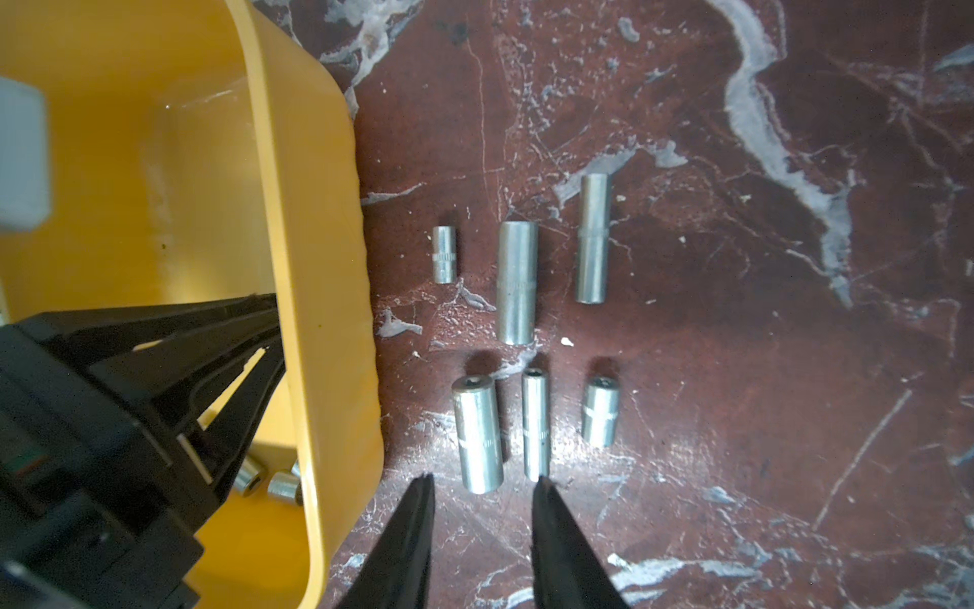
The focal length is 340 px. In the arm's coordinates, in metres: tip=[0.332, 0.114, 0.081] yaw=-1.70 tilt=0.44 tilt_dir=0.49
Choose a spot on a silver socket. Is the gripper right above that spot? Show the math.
Silver socket: at (475, 396)
Going straight down, the gripper lands at: (518, 403)
Offset right in the image ≈ -0.018 m
Offset up in the image ≈ 0.005 m
Image right, in the arm's axes = (cos(yaw), sin(yaw)) = (cos(-1.70), sin(-1.70)) = (-0.129, -0.992)
Image up, in the arm's axes = (-sin(yaw), cos(yaw)) = (0.992, -0.129)
Move = offset right · image right + offset up · image up = -0.018 · (-0.129, -0.992) + 0.005 · (0.992, -0.129) = (0.007, 0.017) m
Goal = tip + move = (0.332, 0.114) + (0.007, 0.017) = (0.339, 0.131) m
Distance to move = √(0.007² + 0.017²) = 0.018 m
Lined up (within 0.02 m)? 0.018 < 0.02, so yes
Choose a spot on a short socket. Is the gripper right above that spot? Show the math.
Short socket: at (444, 235)
Going straight down, the gripper lands at: (518, 403)
Offset right in the image ≈ -0.034 m
Offset up in the image ≈ 0.071 m
Image right, in the arm's axes = (cos(yaw), sin(yaw)) = (cos(-1.70), sin(-1.70)) = (-0.129, -0.992)
Image up, in the arm's axes = (-sin(yaw), cos(yaw)) = (0.992, -0.129)
Move = offset right · image right + offset up · image up = -0.034 · (-0.129, -0.992) + 0.071 · (0.992, -0.129) = (0.075, 0.025) m
Goal = tip + move = (0.332, 0.114) + (0.075, 0.025) = (0.407, 0.139) m
Distance to move = √(0.075² + 0.025²) = 0.079 m
Lined up (within 0.02 m)? 0.079 ≥ 0.02, so no
